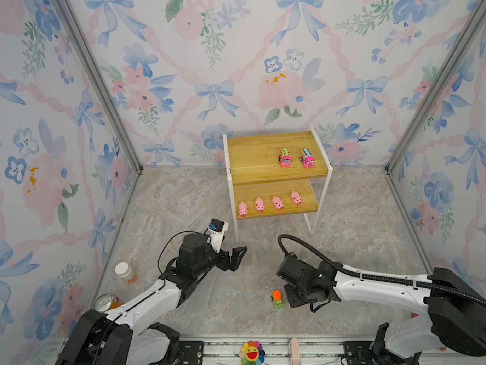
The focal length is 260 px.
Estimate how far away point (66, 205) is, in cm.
77.4
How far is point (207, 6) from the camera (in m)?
0.778
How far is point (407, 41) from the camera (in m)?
0.843
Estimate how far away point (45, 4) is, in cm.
70.7
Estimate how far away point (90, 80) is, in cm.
89.7
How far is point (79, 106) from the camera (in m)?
0.849
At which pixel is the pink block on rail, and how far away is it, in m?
(295, 349), 0.749 m
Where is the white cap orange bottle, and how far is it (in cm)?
(122, 269), 83.8 cm
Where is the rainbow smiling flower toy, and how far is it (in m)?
(252, 353), 0.749 m
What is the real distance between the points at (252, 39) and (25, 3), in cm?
58.8
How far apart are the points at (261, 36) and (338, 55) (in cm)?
26.2
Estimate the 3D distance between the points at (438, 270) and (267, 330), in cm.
51.6
